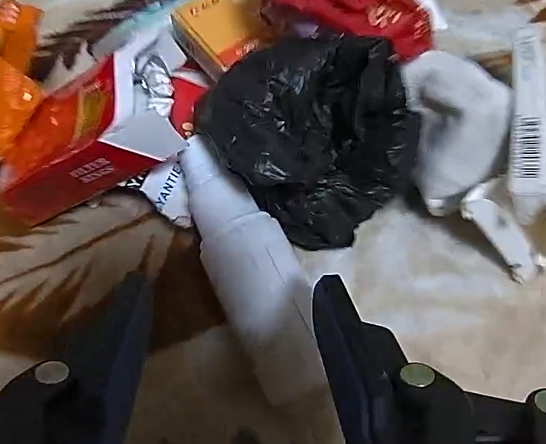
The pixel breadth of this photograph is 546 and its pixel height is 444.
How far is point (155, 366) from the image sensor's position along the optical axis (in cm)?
15.6

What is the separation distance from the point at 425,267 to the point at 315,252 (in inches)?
1.79

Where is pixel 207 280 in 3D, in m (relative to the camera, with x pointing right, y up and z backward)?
(-0.025, -0.023, -0.176)

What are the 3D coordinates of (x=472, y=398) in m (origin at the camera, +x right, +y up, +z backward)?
(0.040, -0.036, -0.081)

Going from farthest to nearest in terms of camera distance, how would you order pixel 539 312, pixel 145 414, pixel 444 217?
1. pixel 444 217
2. pixel 539 312
3. pixel 145 414

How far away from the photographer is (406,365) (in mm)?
85

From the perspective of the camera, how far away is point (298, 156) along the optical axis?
153 millimetres

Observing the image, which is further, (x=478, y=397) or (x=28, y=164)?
(x=28, y=164)

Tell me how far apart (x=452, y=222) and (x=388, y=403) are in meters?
0.13

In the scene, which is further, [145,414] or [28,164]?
[28,164]

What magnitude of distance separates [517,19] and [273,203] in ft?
0.78

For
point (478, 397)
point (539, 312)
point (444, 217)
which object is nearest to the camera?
point (478, 397)

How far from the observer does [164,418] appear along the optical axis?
0.15 meters

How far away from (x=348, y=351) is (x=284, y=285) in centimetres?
5.5

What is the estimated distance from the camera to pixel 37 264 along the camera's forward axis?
0.17 m

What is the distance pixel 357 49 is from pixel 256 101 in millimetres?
40

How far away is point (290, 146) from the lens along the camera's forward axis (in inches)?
5.93

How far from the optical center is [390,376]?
0.08 metres

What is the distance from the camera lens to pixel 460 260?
182 millimetres

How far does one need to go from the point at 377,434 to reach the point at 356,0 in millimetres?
150

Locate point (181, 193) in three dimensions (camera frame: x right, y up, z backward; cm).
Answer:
(-3.4, 1.1, -17.2)

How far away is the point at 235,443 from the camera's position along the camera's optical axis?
0.14 m

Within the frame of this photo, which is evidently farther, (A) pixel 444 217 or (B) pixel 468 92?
(A) pixel 444 217
